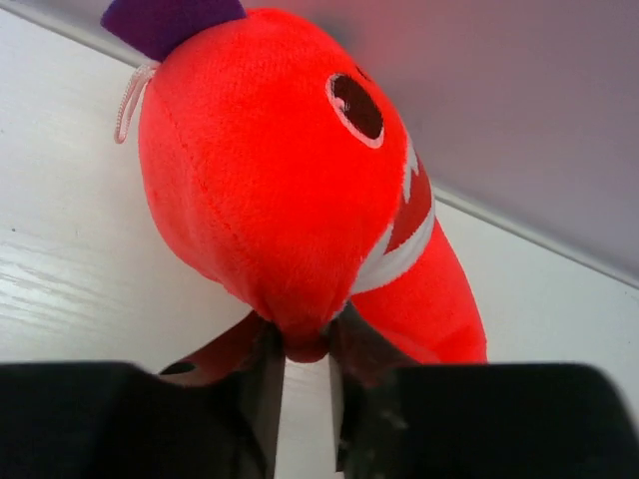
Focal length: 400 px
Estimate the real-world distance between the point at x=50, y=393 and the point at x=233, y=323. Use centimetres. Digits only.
15.3
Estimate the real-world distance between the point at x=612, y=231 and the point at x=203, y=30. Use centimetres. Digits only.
24.8
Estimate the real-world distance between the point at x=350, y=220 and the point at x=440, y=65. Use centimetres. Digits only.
8.8
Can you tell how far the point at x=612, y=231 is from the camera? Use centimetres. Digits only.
23.4
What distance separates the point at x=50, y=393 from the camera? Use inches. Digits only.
1.3
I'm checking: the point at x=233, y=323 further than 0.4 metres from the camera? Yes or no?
No.
